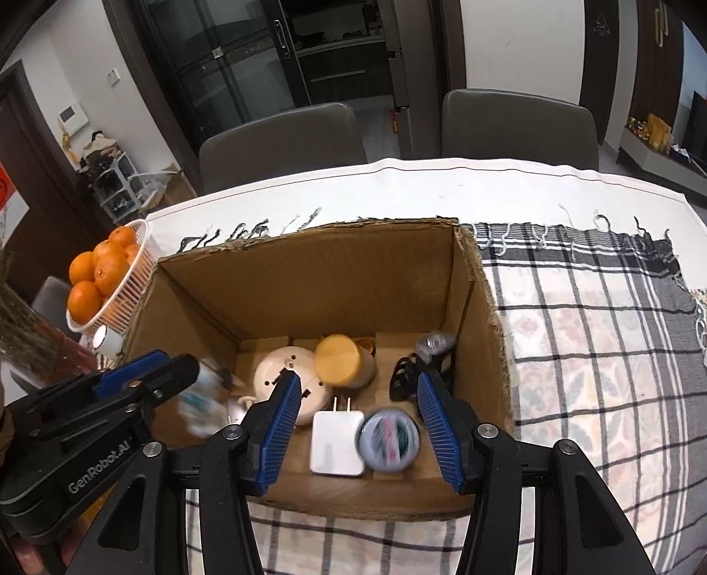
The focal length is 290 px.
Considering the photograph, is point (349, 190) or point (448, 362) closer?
point (448, 362)

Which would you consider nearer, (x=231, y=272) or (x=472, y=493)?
(x=472, y=493)

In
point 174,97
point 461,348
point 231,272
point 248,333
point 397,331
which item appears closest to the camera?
point 461,348

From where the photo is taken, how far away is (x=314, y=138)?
1.611 feet

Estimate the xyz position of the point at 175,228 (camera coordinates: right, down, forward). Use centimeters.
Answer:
(-38.6, -13.3, 52.6)

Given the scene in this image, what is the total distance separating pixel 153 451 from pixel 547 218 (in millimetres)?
469

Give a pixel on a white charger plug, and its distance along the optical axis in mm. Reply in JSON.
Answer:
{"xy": [335, 441], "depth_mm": 208}

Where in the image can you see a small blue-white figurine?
(203, 401)

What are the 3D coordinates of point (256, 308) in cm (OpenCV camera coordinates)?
(-8.8, 1.9, 25.0)

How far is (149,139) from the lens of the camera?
3.911 ft

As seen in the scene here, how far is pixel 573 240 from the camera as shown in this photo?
307mm

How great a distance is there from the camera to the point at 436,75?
109.0 cm

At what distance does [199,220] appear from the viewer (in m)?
0.51

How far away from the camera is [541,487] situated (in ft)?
0.18

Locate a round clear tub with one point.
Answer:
[389, 441]

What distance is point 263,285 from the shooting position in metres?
0.22

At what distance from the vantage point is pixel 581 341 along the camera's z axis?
0.761 feet

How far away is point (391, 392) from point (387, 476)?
0.07 metres

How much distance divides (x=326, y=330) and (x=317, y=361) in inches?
2.11

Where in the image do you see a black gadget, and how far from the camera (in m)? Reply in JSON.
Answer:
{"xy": [407, 376], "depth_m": 0.214}

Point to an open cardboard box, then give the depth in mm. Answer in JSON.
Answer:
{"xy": [308, 281], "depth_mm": 210}

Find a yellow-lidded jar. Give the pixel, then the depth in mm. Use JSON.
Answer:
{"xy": [342, 360], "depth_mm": 219}

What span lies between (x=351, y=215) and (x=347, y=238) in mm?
251
